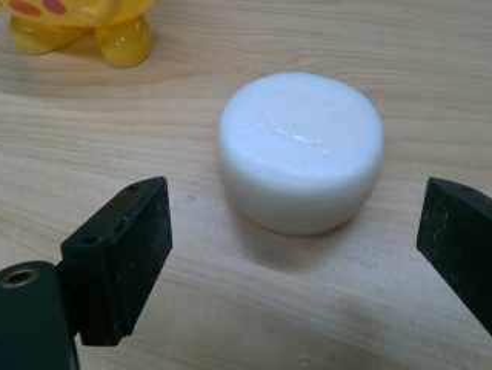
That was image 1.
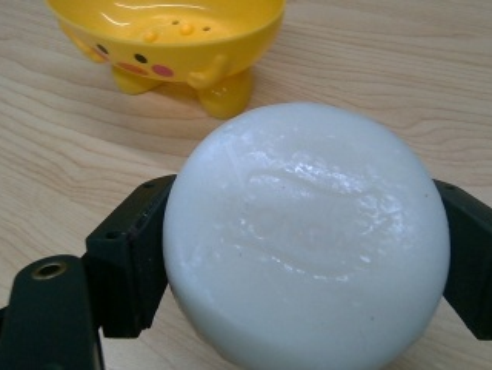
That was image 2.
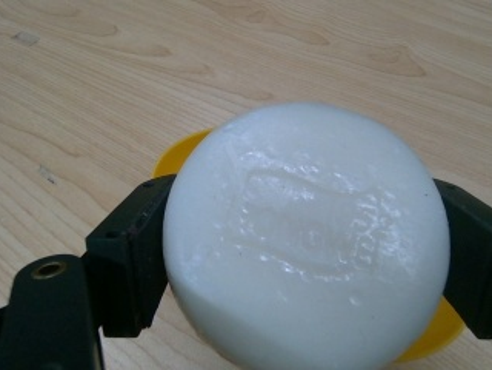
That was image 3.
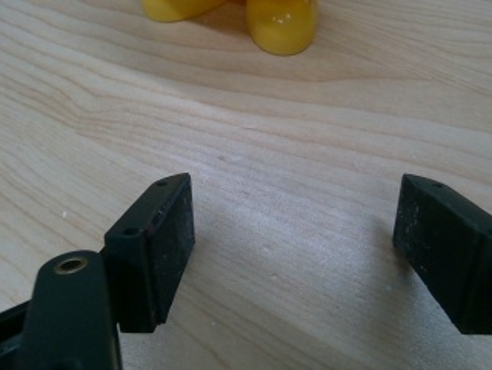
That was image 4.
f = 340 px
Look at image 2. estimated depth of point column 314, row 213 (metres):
0.069
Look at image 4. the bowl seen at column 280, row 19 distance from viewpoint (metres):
0.139
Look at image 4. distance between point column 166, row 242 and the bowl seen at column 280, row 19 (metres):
0.109
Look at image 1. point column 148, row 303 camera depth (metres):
0.126
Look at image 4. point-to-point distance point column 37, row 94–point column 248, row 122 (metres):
0.090
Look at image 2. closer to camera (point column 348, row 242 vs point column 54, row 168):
point column 348, row 242
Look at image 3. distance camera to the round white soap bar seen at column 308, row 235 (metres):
0.068
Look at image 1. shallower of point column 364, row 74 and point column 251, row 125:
point column 251, row 125
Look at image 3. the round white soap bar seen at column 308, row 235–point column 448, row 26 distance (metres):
0.233
